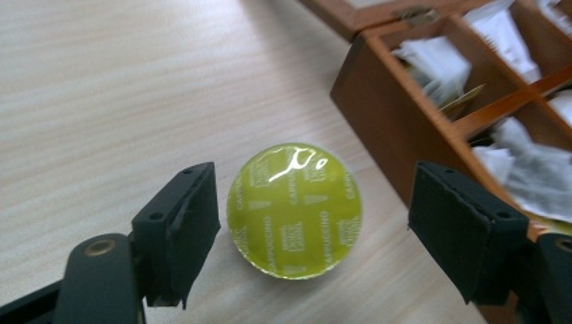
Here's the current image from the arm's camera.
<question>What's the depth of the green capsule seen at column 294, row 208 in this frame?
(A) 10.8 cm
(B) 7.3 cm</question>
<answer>A</answer>
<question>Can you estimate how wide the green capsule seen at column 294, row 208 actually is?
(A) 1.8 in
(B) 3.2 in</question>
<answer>A</answer>
